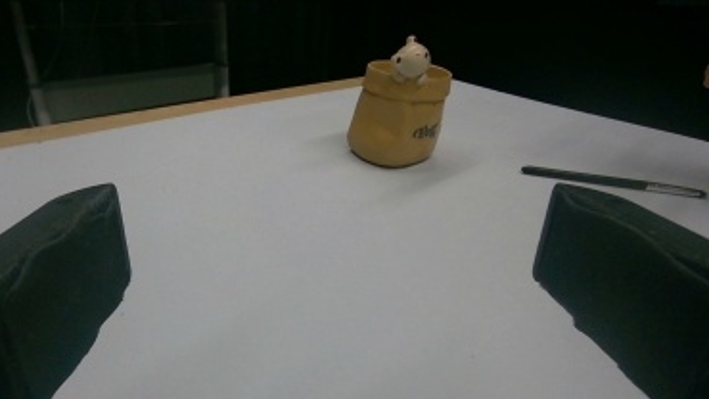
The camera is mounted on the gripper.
**Question:** Looking at the pen holder, how wide is it? No need to be exact. Tell me briefly.
**Answer:** Roughly 7 centimeters.

**Question:** wondering how long the pen holder is
No need to be exact. Tell me briefly.
**Answer:** Somewhere around 10 centimeters.

**Question:** Compute the depth of the pen holder in camera coordinates. No need to be exact. Tell me briefly.
**Answer:** That's 35 centimeters.

